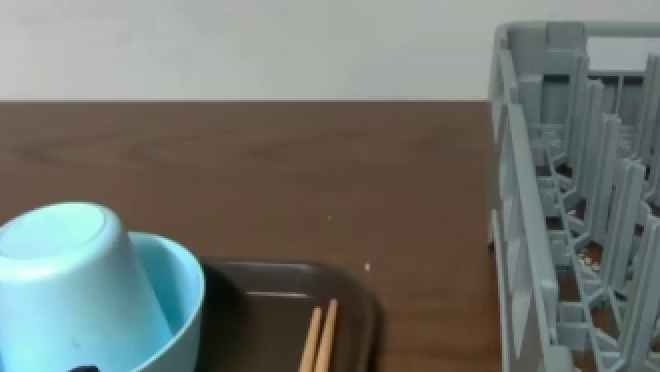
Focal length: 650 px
Q1. How far does the camera sit from the spot at pixel 529,91?
A1. 50.0 cm or so.

Q2. How far does the camera sit from the spot at pixel 631,17?
A2. 54.7 cm or so.

Q3. How far does the camera sit from the spot at pixel 585,145?
A3. 44.0 cm or so.

Q4. How far does the camera sit from the spot at pixel 451,41?
A4. 58.4 cm or so.

Q5. How far does the camera sit from the spot at pixel 387,215?
A5. 45.2 cm or so.

Q6. How far does the camera sit from the spot at pixel 419,185?
A6. 48.5 cm or so.

Q7. What's the camera depth reading for the spot at pixel 587,253?
A7. I'd say 38.4 cm.

